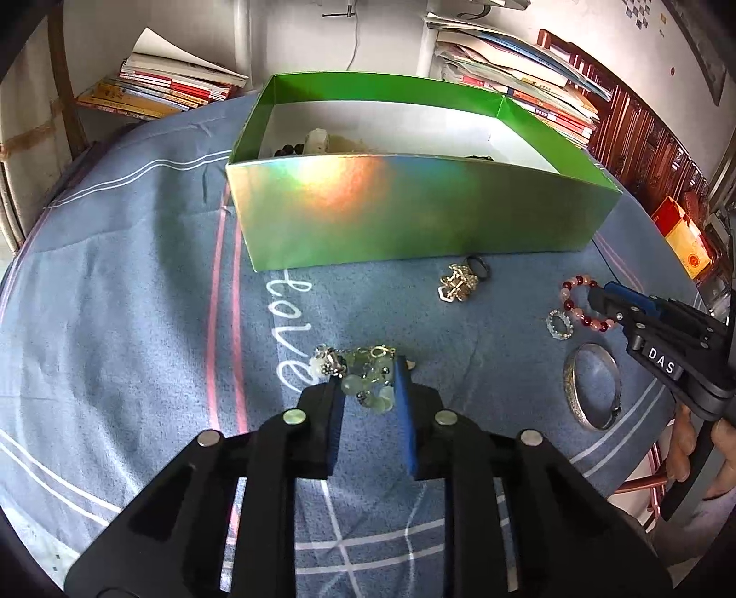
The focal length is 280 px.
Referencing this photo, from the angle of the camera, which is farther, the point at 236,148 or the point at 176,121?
the point at 176,121

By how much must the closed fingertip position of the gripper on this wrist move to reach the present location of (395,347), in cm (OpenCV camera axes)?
(1.5, -0.7, 1.3)

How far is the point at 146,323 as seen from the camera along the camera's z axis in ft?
0.431

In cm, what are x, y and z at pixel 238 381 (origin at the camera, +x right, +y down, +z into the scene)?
(-6.3, 4.3, 12.3)

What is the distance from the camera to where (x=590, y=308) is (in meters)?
0.171

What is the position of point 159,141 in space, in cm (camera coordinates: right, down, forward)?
(-28.5, -20.6, 26.6)

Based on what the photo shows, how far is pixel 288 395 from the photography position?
0.123m

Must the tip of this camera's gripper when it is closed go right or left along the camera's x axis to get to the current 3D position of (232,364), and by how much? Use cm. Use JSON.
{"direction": "left", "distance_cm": 6.7}

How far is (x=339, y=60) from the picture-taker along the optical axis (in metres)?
0.439

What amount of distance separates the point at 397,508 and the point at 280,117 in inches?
13.02

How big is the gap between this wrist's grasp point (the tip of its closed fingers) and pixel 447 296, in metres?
0.065

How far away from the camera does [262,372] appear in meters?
0.127

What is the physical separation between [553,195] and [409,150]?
6.50 inches

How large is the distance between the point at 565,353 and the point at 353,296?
14.1cm

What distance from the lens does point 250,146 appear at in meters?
0.142

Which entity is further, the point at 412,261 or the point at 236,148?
the point at 412,261

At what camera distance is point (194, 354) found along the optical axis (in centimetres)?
12.6

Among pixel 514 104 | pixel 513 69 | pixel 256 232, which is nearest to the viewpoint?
pixel 256 232

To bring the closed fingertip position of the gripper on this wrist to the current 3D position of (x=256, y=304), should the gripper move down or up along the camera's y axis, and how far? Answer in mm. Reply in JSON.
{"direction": "up", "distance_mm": 28}

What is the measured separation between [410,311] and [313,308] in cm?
5.3

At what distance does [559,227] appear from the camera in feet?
0.568

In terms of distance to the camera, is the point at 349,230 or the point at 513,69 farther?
the point at 513,69

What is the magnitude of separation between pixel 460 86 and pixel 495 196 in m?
0.213

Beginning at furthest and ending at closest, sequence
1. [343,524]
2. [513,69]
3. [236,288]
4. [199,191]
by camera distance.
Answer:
1. [513,69]
2. [199,191]
3. [236,288]
4. [343,524]

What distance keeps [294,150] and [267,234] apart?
0.143 m

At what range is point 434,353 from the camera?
143 mm

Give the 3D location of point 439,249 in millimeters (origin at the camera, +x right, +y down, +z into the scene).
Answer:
(45, -27, 172)
